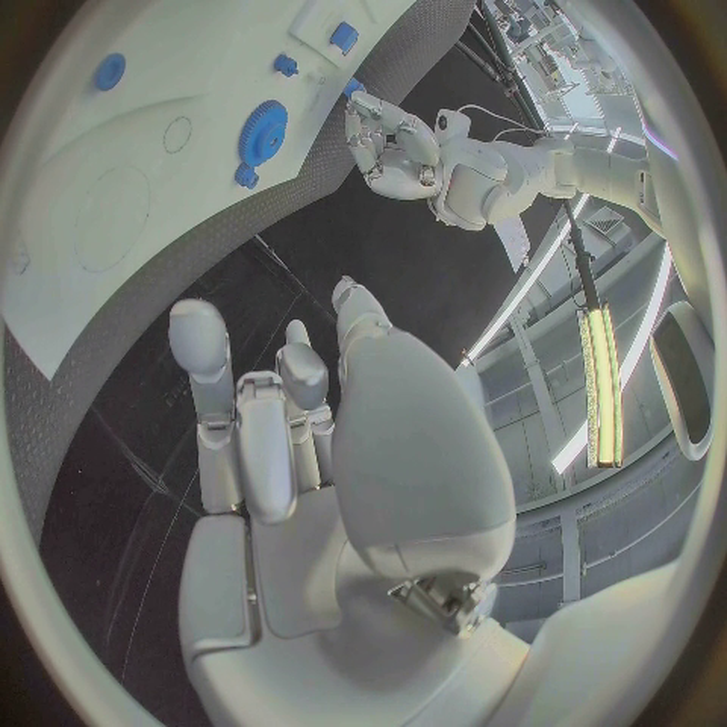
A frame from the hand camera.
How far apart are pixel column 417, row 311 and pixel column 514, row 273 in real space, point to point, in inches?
25.1 in

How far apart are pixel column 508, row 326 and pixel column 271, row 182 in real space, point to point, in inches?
121.9 in

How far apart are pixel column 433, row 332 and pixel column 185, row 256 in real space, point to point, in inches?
42.2 in

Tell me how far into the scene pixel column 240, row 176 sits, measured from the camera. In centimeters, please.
16.1 cm

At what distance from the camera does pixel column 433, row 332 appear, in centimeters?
105.1 cm

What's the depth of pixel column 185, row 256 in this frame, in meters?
0.168 m

